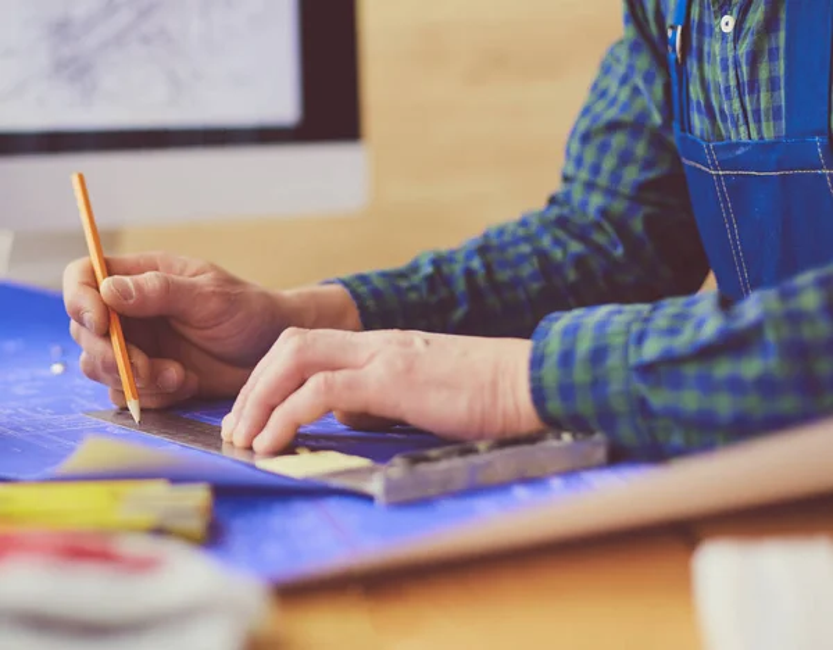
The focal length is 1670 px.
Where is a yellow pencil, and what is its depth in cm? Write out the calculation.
Position in the image: (100, 277)
Opposite edges: (75, 174), (136, 421)
Size in the image = sqrt((136 - 75)^2 + (421 - 174)^2) = 254 px
True size ≈ 16.8 cm
Distance = focal length * true size / size in the image = 1670 * 16.8 / 254 = 110.5 cm
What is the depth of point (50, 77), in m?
1.423
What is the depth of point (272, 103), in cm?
151.2
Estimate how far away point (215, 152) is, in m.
1.464
